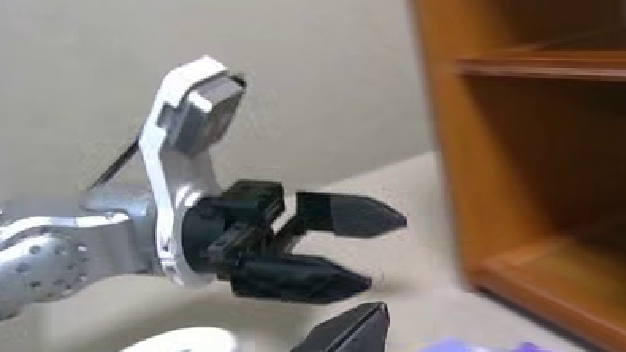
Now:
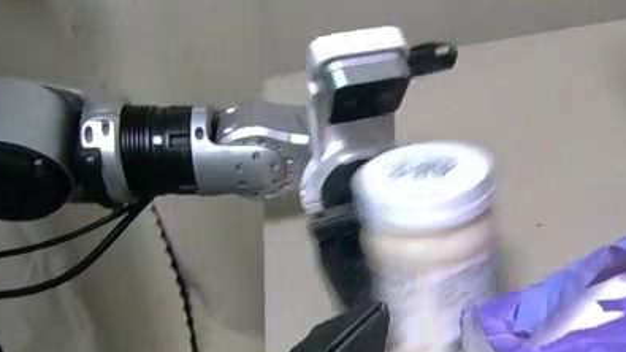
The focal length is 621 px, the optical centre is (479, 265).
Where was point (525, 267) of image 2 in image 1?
out of view
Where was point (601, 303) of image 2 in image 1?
out of view
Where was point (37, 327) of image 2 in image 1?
out of view
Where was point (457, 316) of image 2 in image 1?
out of view
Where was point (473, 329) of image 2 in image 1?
out of view
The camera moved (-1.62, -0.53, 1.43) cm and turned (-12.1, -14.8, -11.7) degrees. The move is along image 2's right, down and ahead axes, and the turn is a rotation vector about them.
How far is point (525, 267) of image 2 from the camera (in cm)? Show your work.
Same point in image 1: out of view, so can't triangulate
Estimated depth ≈ 34.3 cm
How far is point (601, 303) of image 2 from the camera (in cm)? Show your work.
Same point in image 1: out of view, so can't triangulate
Estimated depth ≈ 21.8 cm
